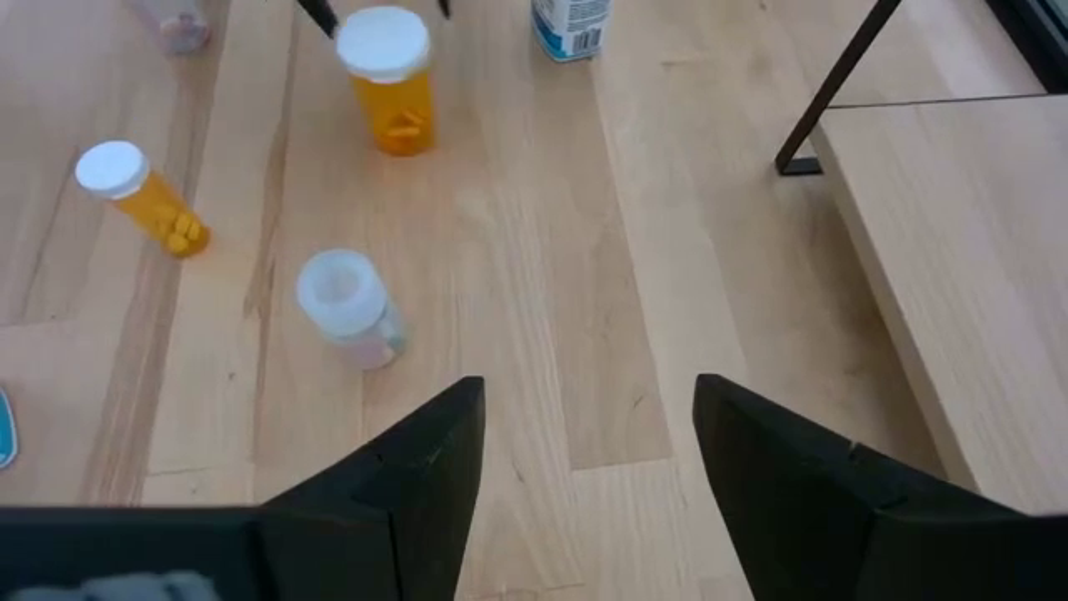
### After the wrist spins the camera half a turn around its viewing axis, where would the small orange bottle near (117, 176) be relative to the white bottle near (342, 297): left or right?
Right

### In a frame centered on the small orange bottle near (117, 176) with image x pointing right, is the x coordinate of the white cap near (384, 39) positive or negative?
Positive

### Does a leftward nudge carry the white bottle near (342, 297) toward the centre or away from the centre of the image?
Away from the centre

